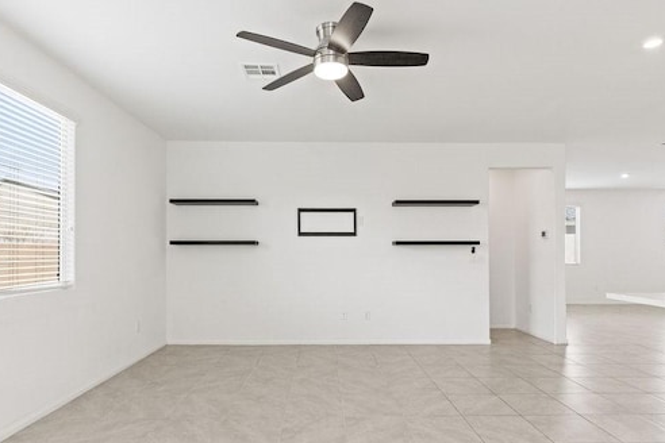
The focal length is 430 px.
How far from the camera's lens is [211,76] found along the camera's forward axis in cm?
362

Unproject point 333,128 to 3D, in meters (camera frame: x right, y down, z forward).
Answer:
(0.00, -1.09, 5.17)

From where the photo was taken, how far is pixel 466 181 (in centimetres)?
584

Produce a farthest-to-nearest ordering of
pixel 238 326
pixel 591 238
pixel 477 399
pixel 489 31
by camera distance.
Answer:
pixel 591 238
pixel 238 326
pixel 477 399
pixel 489 31

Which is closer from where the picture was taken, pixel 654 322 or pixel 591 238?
pixel 654 322

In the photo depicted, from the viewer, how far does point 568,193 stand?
10.3 metres

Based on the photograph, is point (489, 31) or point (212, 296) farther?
point (212, 296)

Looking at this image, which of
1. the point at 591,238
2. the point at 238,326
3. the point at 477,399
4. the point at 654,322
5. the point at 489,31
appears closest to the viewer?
the point at 489,31

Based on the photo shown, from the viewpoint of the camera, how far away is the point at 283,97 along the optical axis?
4.13m

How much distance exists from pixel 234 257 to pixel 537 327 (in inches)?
174

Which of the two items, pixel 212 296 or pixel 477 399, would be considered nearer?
pixel 477 399

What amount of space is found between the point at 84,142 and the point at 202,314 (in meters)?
2.70

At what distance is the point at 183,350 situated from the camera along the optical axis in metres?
5.21

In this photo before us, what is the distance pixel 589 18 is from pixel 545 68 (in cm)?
74

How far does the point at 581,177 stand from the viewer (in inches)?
337

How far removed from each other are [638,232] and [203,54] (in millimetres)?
10817

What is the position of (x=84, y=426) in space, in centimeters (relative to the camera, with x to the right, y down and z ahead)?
(-173, 143, 288)

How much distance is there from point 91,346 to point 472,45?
399cm

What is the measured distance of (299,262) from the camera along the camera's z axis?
5.69 metres

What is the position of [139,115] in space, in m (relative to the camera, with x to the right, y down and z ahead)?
(-2.09, -1.14, 4.69)

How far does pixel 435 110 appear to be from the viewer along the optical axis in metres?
4.51

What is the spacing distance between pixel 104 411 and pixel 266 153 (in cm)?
362

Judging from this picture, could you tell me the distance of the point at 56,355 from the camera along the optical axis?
3.23m
